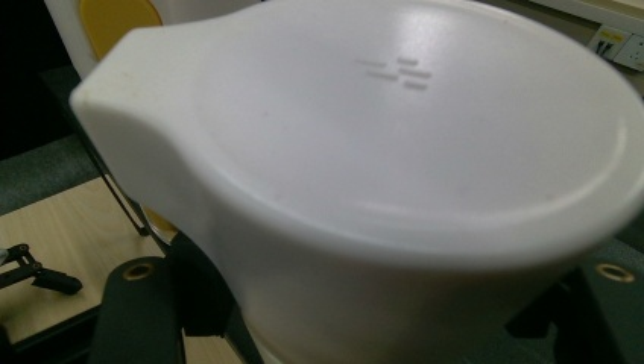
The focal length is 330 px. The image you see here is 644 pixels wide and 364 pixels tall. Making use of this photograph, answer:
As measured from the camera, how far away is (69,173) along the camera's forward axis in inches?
46.30

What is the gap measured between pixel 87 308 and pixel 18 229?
147 mm

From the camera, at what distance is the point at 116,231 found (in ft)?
1.272

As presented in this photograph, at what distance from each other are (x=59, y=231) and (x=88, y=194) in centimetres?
5.7

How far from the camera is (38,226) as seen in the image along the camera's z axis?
38.4 cm

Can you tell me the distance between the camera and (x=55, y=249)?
14.41 inches

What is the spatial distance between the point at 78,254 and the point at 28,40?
1.024m

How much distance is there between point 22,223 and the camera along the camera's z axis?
385mm

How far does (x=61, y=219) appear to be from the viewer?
0.394m

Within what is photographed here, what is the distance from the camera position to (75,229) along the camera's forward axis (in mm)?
385

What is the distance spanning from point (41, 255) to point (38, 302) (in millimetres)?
58

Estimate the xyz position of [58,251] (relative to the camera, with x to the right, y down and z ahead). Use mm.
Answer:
(-293, 78, 365)

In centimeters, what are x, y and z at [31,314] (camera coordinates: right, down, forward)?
(-28.1, 12.9, 31.8)

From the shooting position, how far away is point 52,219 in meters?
0.393

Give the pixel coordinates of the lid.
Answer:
[392, 141]
